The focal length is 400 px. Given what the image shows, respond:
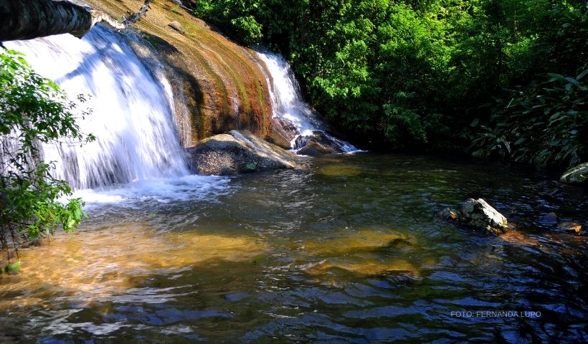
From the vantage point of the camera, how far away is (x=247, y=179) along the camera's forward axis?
1012cm

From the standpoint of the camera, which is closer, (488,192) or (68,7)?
(68,7)

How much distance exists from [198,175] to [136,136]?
1762mm

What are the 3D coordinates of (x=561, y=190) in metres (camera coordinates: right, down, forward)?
(6.01, 0.43, 9.07)

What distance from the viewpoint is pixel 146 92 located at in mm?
10320

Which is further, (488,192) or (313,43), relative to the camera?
(313,43)

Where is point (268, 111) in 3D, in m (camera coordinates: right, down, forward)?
(-0.93, -2.22, 14.84)

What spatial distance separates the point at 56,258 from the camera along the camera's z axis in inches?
197

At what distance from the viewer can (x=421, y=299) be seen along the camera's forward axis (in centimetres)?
421

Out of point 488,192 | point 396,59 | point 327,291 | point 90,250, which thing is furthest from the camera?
point 396,59

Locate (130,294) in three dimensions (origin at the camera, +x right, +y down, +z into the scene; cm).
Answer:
(-170, 127, 419)

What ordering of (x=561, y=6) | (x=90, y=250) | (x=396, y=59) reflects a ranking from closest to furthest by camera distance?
1. (x=90, y=250)
2. (x=561, y=6)
3. (x=396, y=59)

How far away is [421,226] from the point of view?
6605 mm

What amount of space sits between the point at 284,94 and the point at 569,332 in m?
13.6

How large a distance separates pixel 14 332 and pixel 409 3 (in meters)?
21.5

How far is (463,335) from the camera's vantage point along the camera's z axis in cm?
362

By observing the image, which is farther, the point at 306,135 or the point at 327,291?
the point at 306,135

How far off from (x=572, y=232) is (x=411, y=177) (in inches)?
181

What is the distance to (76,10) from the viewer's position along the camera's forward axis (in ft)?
10.2

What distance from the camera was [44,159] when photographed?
7.49m

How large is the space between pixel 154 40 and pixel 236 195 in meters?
6.03

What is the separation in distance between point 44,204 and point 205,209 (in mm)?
3449

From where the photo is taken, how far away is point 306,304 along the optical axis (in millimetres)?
4082
